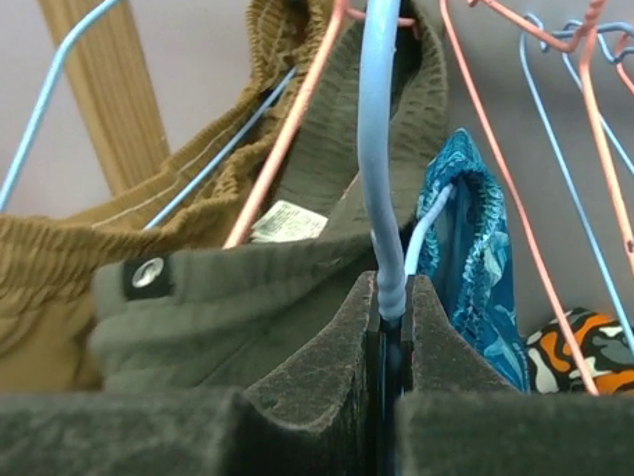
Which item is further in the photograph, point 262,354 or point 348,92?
point 348,92

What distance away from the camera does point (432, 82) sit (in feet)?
1.164

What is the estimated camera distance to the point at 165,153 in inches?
16.91

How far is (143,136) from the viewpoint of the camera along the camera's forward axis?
40.6cm

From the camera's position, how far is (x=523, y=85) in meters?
0.439

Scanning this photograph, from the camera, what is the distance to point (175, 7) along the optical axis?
2.050 ft

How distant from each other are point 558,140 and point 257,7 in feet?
0.819

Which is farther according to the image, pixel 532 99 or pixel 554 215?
pixel 554 215

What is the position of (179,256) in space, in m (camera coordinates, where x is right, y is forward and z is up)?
(-0.042, 0.198, -0.005)

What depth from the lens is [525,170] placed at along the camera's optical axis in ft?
1.643

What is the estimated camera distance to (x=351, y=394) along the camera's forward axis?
3.11 inches

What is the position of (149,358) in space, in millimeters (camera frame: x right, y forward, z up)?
(-50, 198, -37)

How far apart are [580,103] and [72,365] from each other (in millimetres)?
365

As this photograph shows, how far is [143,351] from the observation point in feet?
0.651

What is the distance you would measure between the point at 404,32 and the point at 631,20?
15.1cm

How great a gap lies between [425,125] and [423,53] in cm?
6.8

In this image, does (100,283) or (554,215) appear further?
(554,215)

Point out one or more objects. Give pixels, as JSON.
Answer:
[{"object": "thin light-blue wire hanger", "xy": [375, 124]}]
